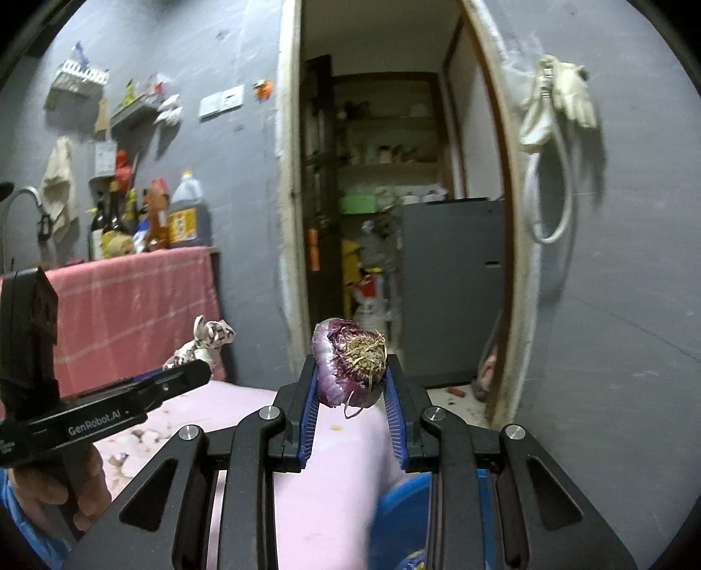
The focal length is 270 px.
(1) What is the distance between the red cloth at pixel (x=132, y=307) and the spot at pixel (x=387, y=384), measured point to point?
Solution: 55.5 cm.
(2) what is the distance from camera to the spot at pixel (x=499, y=271) minus the distance to the red cloth at pixel (x=132, y=307)
Solution: 62.9 cm.
(3) The spot at pixel (x=349, y=85) or the blue bin at pixel (x=405, y=504), which one's closer?
Solution: The blue bin at pixel (x=405, y=504).
(4) Are the camera and the open doorway at pixel (x=385, y=176) separated by more than 100 cm? Write 1 for yes and 0 for no.
Solution: 1
(5) From where the camera sits, does the spot at pixel (x=387, y=384) lie nearer than the grey cabinet at pixel (x=451, y=285)? Write 1 for yes and 0 for no.
Solution: 1
(6) I want to know how far the spot at pixel (x=183, y=204) is from the camera.
Solution: 67.3 cm.
(7) Straight-line distance, the blue bin at pixel (x=405, y=504) to the grey cabinet at pixel (x=451, y=285)?
Solution: 92.7 cm.
